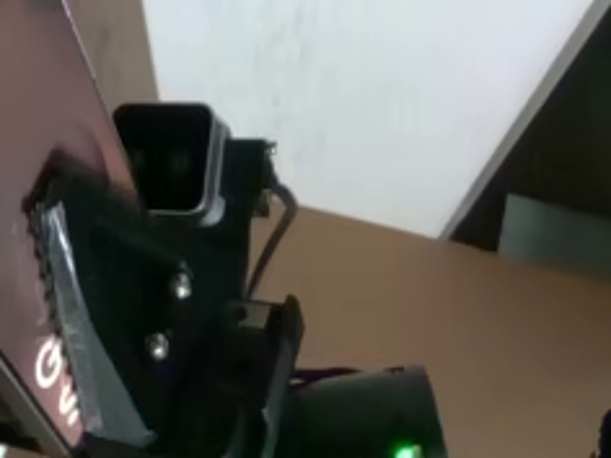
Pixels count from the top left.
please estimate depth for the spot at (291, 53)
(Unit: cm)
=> 76 cm
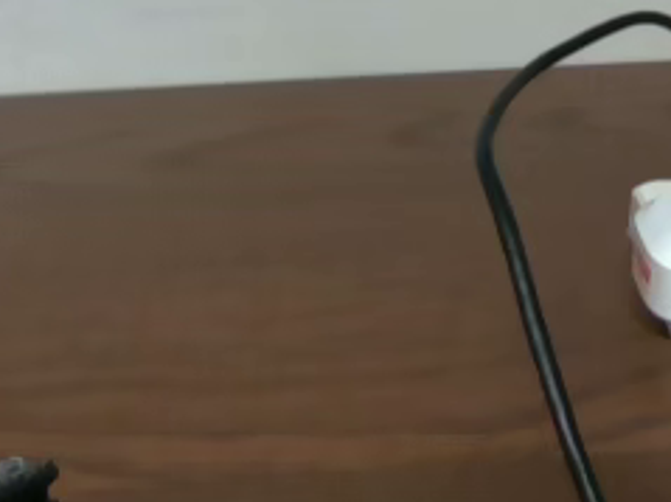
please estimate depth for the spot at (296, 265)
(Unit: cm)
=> 44 cm
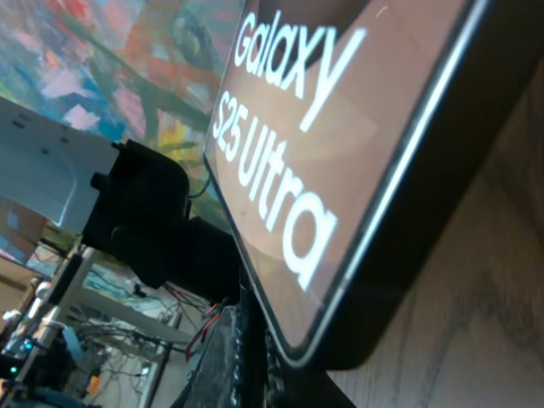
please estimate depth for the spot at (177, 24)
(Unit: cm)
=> 81 cm
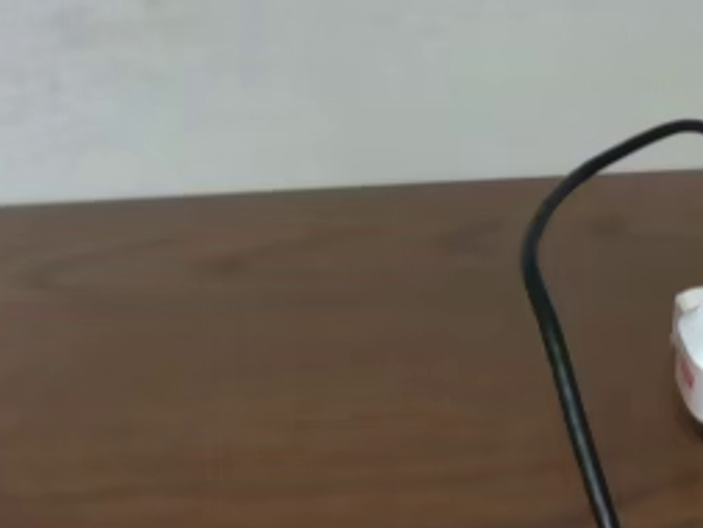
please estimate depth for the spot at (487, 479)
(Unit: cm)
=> 35 cm
